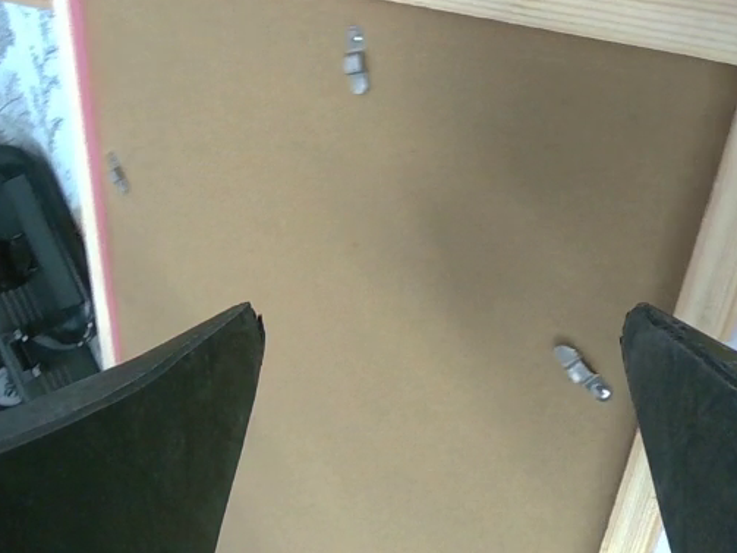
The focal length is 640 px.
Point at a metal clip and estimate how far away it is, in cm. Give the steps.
Location: (586, 379)
Opposite edges: (556, 346), (606, 400)
Apparent size = √((606 − 556)² + (400 − 346)²) = 74 px
Actual size ≈ 2.4 cm
Distance from the camera = focal length × actual size / apparent size = 640 × 2.4 / 74 = 20.8 cm
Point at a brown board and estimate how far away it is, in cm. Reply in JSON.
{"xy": [444, 217], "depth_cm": 22.4}
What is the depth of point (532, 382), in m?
0.224
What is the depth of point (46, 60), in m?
0.369
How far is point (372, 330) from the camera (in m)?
0.263
